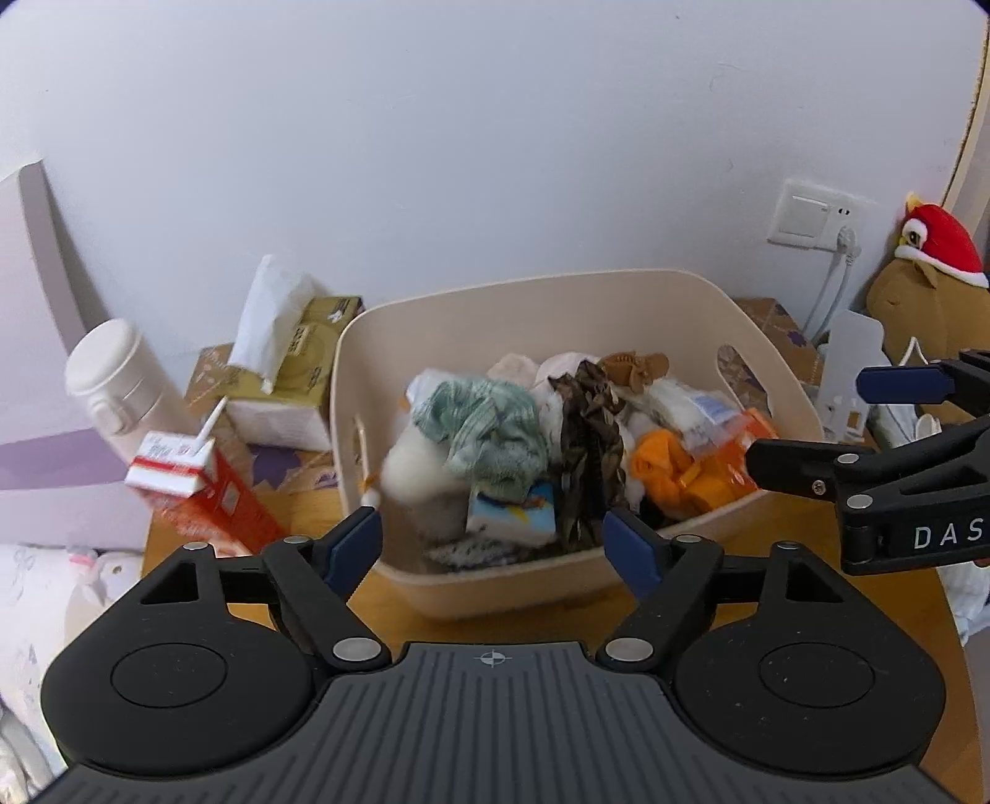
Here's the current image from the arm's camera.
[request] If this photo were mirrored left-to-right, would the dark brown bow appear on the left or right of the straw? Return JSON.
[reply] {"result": "left"}
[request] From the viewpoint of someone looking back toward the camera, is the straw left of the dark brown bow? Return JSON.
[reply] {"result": "no"}
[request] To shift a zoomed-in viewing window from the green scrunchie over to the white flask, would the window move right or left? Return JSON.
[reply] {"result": "left"}
